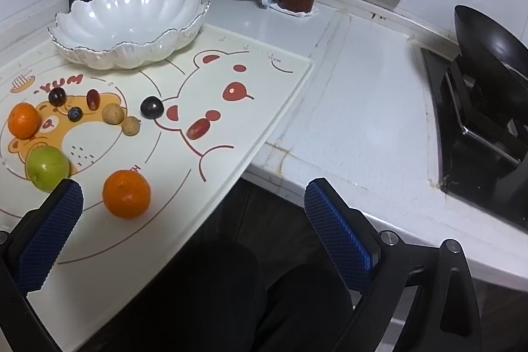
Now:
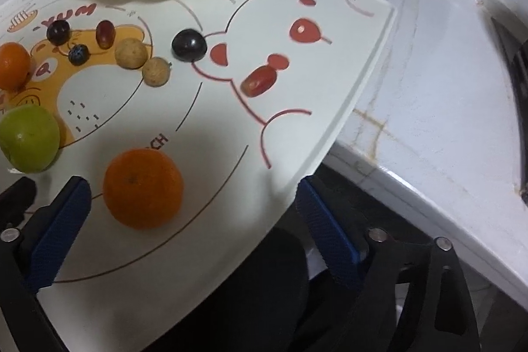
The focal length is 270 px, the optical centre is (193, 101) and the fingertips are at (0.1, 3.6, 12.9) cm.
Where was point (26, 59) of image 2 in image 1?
[36, 115]
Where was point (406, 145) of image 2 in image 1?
[308, 162]
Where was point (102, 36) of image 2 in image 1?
[91, 101]
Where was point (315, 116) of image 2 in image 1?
[236, 149]
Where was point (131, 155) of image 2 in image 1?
[119, 173]
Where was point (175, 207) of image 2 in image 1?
[146, 204]
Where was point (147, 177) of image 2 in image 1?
[129, 184]
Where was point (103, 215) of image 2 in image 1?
[102, 210]
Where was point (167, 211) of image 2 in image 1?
[141, 206]
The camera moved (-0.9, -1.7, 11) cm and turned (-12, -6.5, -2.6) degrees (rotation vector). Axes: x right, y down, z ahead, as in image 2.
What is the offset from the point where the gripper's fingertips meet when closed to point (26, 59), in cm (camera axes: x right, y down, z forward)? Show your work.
Same point in image 1: (36, 115)
Lens distortion: large, but it mostly cancels out here
Corrected for the turn = (36, 115) rotated by (12, 6.5, 2.6) degrees = (74, 53)
Shift in x = 74 - 26 = 48 px
Pixels from centre = 74 - 193 = -119 px
Depth = (focal length * move right - pixels from centre * move ahead) / shift = (270 * (-0.9) - (-119) * 11) / 48 = (-243 - (-1309)) / 48 = 1066 / 48 = 22.2 cm
Right of the camera ≈ -16.0 cm
Down from the camera ≈ -4.1 cm
From the fingertips = (right, down, depth) - fingertips = (-16.0, -4.1, 22.2) - (0.1, 3.6, 12.9) = (-16.1, -7.7, 9.3) cm
Between the fingers? no
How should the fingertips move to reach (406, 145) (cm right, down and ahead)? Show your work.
Same point in image 1: (308, 162)
Lens distortion: too large to triangulate
Depth ≈ 16.1 cm
Right of the camera ≈ 16.8 cm
Down from the camera ≈ 3.4 cm
From the fingertips = (right, down, depth) - fingertips = (16.8, 3.4, 16.1) - (0.1, 3.6, 12.9) = (16.7, -0.2, 3.2) cm
Between the fingers? no
